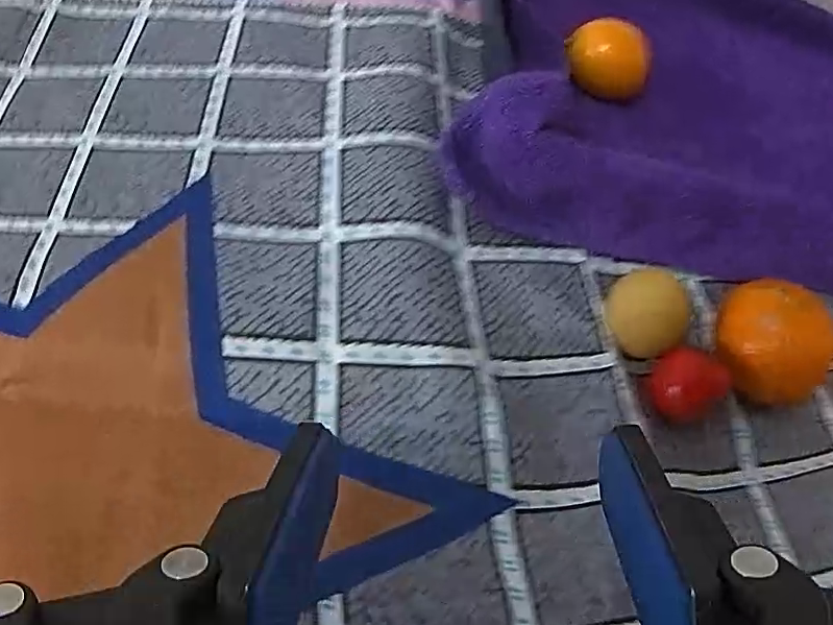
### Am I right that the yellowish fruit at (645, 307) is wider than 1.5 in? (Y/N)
N

